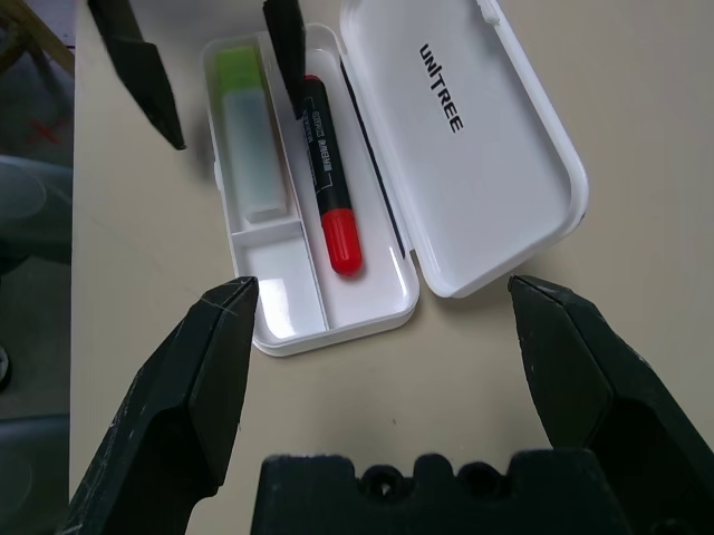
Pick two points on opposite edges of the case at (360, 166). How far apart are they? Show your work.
Actual span ≈ 16.2 cm
Edge pixels: (223, 205), (555, 112)
Apparent span = √((555 - 223)² + (205 - 112)²) = 345 px
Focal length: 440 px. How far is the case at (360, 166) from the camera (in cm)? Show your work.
Distance = focal length · actual span / apparent span = 440 · 16.2 / 345 = 20.7 cm
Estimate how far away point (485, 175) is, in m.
0.19
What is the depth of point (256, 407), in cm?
20.4
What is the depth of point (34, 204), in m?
0.38
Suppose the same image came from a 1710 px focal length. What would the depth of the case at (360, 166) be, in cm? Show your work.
Distance = focal length · actual span / apparent span = 1710 · 16.2 / 345 = 80.3 cm
